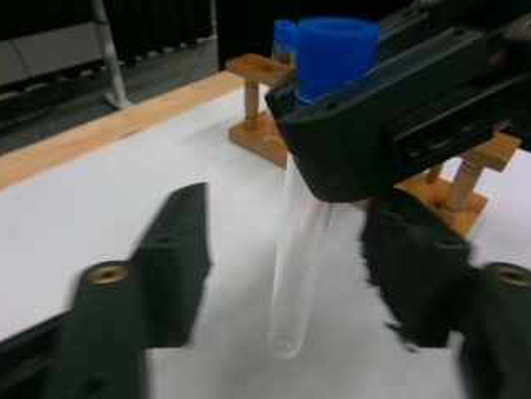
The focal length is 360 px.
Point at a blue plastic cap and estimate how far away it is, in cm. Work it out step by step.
Position in the image: (337, 39)
Endpoints: (297, 59), (372, 59)
Apparent span = 372 - 297 = 75 px
Physical span ≈ 1.5 cm
Distance = focal length · physical span / apparent span = 360 · 1.5 / 75 = 7.2 cm
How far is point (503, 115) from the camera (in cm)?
6.8
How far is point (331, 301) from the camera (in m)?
0.239
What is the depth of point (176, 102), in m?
0.505
